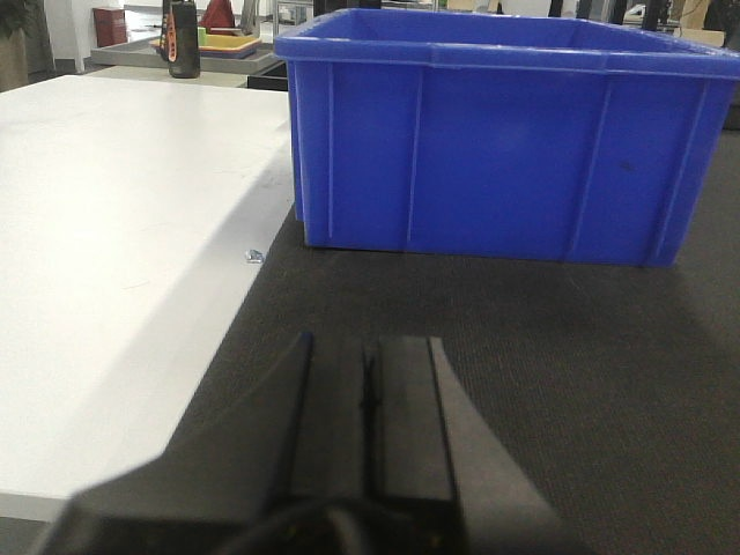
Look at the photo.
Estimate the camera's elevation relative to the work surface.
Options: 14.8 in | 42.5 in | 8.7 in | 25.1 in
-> 8.7 in
